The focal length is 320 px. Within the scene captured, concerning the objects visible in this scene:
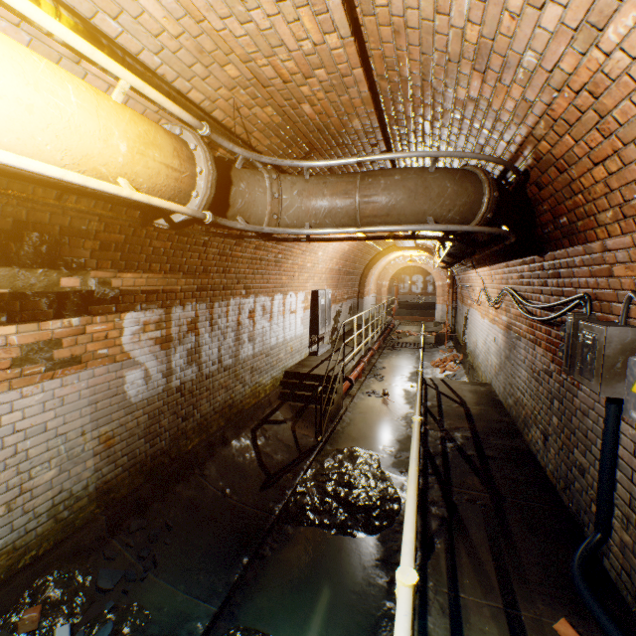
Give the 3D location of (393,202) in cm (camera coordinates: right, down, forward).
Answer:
(54, -84, 231)

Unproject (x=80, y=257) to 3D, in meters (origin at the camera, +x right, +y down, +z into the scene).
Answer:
(-2.15, -0.55, 2.89)

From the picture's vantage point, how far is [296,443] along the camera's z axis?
5.94 meters

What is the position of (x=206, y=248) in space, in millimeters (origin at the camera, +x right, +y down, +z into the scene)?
(-1566, -967, 4453)

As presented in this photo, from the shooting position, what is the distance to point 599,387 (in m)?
2.10

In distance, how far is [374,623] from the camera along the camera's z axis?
2.97 m

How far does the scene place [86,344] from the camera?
316 centimetres

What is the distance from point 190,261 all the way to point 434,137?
3302 millimetres

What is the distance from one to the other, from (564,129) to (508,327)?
4.03 m

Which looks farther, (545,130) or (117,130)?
(545,130)

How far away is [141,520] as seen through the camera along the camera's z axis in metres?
3.60

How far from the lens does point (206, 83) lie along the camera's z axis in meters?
2.55

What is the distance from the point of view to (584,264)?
2617 mm

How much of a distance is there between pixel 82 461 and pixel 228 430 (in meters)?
2.42

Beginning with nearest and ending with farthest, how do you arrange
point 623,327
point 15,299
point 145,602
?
point 623,327, point 15,299, point 145,602

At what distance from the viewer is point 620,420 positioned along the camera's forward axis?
2.28 metres

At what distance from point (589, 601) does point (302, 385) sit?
5754 millimetres

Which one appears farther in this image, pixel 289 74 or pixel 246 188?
pixel 289 74

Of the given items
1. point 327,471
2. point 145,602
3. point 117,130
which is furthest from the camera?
point 327,471

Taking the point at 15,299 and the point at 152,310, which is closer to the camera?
the point at 15,299

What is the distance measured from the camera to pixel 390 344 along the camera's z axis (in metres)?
16.0

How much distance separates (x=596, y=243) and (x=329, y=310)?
789 centimetres

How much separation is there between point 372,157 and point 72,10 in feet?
6.25
